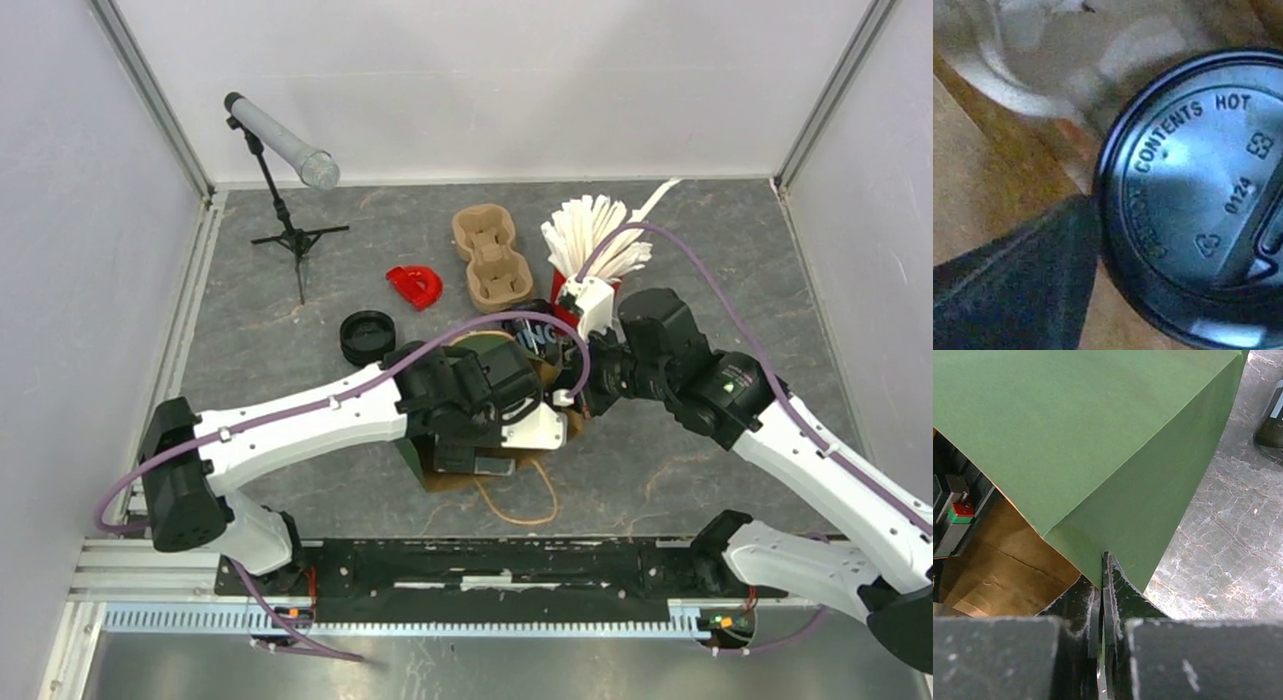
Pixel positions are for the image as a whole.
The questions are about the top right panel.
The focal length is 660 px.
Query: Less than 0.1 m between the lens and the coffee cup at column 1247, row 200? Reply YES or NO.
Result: NO
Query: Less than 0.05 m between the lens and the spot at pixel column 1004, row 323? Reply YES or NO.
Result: NO
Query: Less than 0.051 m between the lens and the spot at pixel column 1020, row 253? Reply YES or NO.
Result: NO
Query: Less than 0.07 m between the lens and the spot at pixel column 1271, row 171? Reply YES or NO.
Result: NO
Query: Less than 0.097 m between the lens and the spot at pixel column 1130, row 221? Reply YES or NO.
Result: NO
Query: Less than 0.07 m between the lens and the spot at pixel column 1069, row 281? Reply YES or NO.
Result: NO
